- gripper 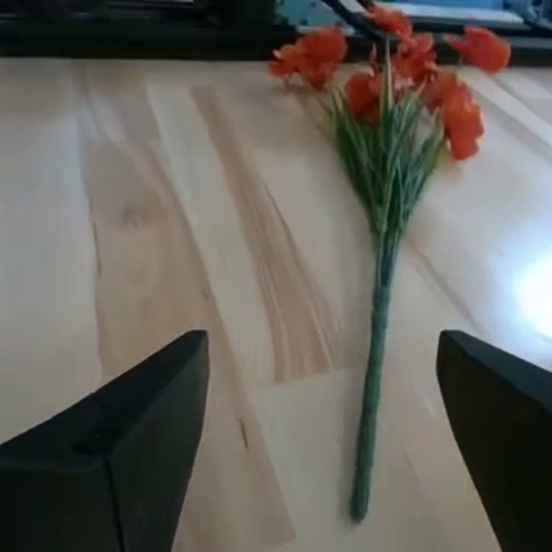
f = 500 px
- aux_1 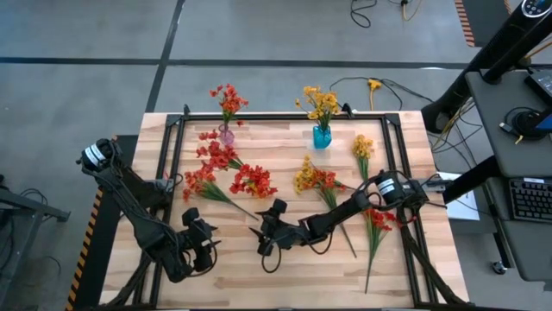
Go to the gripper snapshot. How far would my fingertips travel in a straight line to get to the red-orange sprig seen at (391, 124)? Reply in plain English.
About 8.1 in.
